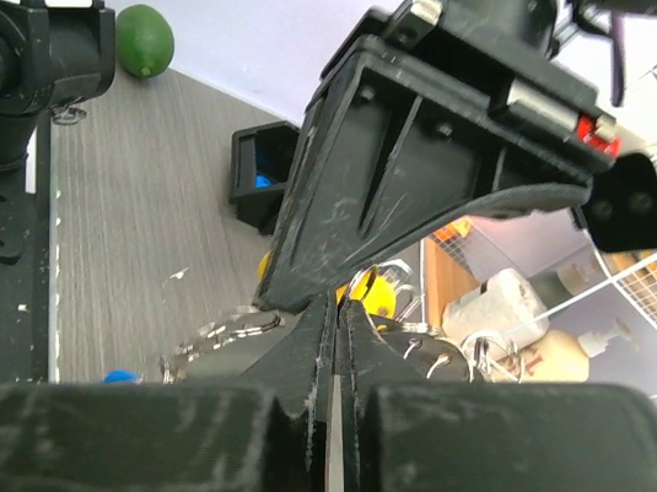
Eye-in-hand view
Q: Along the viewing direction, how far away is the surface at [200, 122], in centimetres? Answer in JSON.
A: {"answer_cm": 59.0}
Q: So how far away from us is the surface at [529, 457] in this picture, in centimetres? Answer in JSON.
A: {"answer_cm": 3.1}
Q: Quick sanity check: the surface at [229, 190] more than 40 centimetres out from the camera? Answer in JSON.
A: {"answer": true}
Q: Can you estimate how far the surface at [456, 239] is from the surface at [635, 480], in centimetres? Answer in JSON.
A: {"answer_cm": 88.2}
